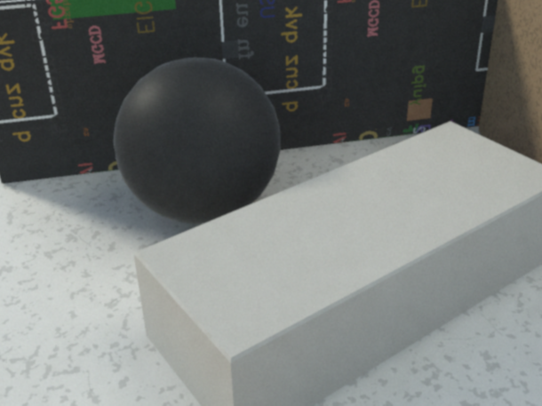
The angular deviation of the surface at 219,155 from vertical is 15°.
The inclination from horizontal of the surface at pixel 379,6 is 90°.
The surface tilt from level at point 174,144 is 63°.
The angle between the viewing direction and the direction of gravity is 56°.
